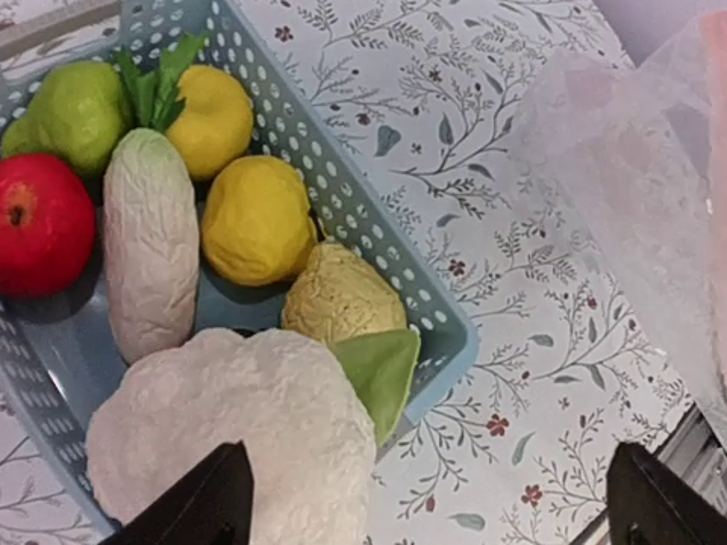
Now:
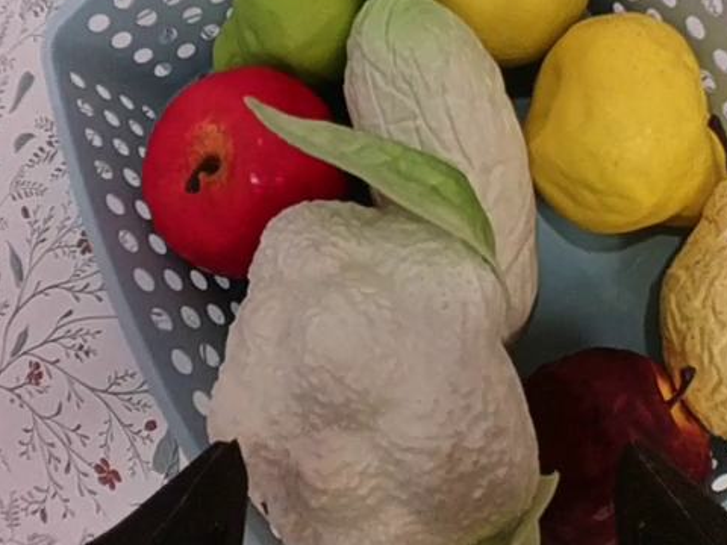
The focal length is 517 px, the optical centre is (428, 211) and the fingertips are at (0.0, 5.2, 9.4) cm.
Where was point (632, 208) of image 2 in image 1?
[264, 269]
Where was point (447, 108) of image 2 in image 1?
[160, 202]
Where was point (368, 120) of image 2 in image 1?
[116, 199]
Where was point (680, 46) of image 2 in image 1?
[293, 177]
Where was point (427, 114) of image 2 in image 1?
[149, 203]
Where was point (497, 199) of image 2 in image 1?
[176, 261]
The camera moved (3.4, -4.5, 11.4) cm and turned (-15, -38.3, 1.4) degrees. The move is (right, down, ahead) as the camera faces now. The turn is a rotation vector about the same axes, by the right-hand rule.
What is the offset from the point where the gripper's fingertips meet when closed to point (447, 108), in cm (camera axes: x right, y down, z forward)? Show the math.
In image 1: (160, 202)
Lens distortion: too large to triangulate
Depth by eye ≈ 12.5 cm
Right of the camera = (x − centre x) × depth / focal length = (447 − 428) × 12.5 / 517 = 0.5 cm
Down from the camera = (y − centre y) × depth / focal length = (108 − 211) × 12.5 / 517 = -2.5 cm
Offset = (right, down, depth) − fingertips = (0.5, -2.5, 12.5) − (0.0, 5.2, 9.4) = (0.5, -7.7, 3.1) cm
Between the fingers? no
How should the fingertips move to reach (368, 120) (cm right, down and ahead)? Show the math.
In image 1: (116, 199)
Lens distortion: too large to triangulate
Depth by eye ≈ 12.9 cm
Right of the camera = (x − centre x) × depth / focal length = (368 − 428) × 12.9 / 517 = -1.5 cm
Down from the camera = (y − centre y) × depth / focal length = (120 − 211) × 12.9 / 517 = -2.3 cm
Offset = (right, down, depth) − fingertips = (-1.5, -2.3, 12.9) − (0.0, 5.2, 9.4) = (-1.5, -7.5, 3.5) cm
Between the fingers? no
